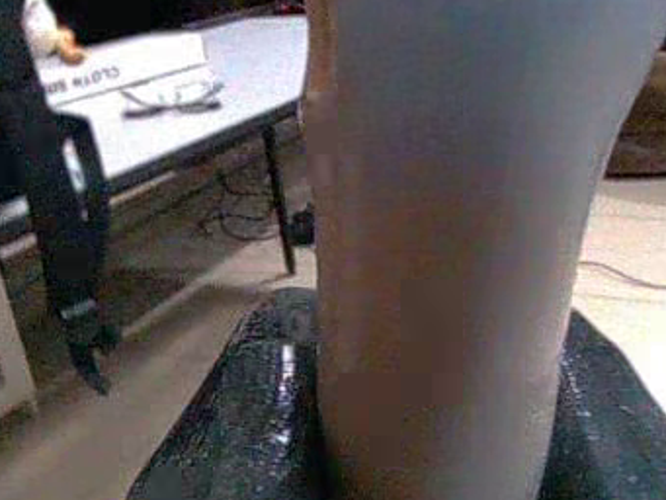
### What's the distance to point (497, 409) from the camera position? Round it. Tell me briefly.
About 2 inches from the camera.

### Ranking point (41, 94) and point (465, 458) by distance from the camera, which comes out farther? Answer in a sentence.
It would be point (41, 94).

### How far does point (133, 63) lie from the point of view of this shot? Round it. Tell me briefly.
Somewhere near 47 inches.

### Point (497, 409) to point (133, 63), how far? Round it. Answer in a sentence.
It comes to 48 inches.

